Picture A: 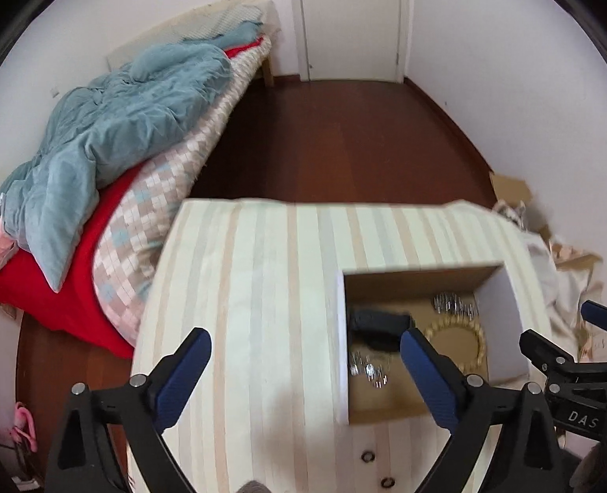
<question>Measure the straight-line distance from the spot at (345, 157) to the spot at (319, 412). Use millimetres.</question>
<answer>Approx. 1105 mm</answer>
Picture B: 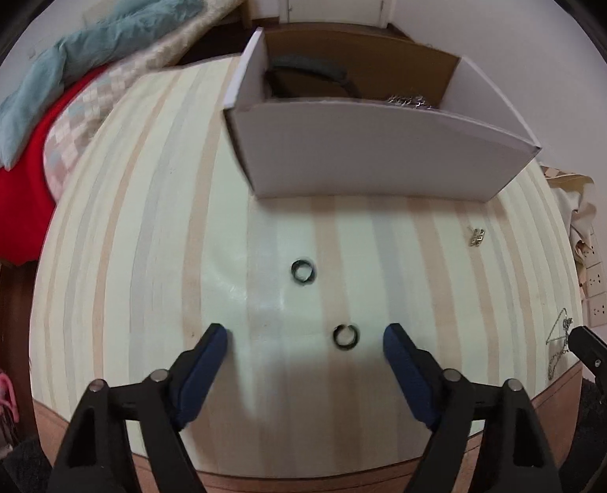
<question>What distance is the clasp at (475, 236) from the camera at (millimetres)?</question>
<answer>Approx. 139 mm</answer>
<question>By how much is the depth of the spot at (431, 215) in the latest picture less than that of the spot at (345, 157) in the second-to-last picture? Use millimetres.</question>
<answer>958 mm</answer>
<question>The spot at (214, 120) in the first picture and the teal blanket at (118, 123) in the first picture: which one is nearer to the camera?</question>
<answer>The teal blanket at (118, 123) in the first picture</answer>
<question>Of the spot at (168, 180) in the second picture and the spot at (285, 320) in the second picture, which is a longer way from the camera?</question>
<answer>The spot at (168, 180) in the second picture</answer>
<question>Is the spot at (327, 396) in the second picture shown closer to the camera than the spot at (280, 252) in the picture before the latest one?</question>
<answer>Yes</answer>
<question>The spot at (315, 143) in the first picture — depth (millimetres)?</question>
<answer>Approx. 1188 mm</answer>
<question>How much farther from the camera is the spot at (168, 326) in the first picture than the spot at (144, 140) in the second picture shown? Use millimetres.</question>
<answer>66 mm</answer>
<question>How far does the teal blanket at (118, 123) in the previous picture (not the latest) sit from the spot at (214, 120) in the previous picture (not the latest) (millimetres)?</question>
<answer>Approx. 328 mm</answer>
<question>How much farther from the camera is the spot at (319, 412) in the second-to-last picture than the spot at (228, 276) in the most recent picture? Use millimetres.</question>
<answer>60 mm</answer>
